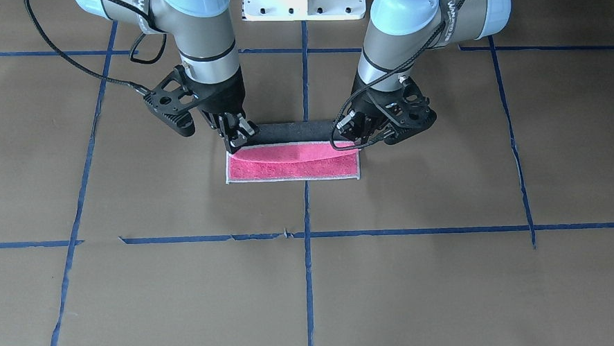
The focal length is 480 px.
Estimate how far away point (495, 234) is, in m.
0.85
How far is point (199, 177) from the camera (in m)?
0.87
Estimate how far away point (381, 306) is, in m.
0.79
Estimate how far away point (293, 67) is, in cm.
97.4
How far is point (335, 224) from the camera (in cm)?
84.0
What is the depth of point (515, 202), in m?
0.88
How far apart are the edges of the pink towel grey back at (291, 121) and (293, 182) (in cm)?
11.8
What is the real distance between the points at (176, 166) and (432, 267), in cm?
49.4
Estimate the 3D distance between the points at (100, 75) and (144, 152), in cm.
18.9
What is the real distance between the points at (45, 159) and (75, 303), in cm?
28.1
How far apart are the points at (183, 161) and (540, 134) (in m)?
0.69
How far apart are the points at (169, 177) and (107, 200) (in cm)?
11.1
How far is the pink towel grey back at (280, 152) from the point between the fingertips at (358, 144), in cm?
14.3
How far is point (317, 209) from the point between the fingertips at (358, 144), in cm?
13.7
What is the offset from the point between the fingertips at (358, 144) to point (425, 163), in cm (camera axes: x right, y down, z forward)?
12.8, 3.2, 4.2
